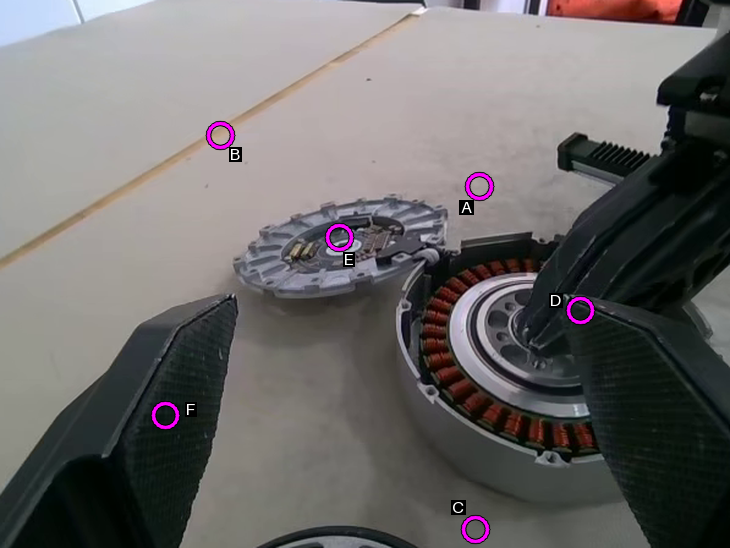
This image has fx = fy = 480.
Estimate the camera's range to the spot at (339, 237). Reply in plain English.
The range from the camera to the spot at (339, 237) is 21.8 cm.

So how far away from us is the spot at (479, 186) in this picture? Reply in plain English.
From the viewpoint of this photo, the spot at (479, 186) is 26.9 cm away.

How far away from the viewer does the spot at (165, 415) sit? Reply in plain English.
The spot at (165, 415) appears at a camera distance of 6.6 cm.

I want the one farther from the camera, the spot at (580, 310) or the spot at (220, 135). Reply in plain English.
Comparing the spot at (220, 135) and the spot at (580, 310), the more distant object is the spot at (220, 135).

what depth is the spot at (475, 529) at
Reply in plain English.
From the viewpoint of this photo, the spot at (475, 529) is 12.7 cm away.

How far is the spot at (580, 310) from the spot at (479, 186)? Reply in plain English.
The distance from the spot at (580, 310) to the spot at (479, 186) is 18.5 cm.

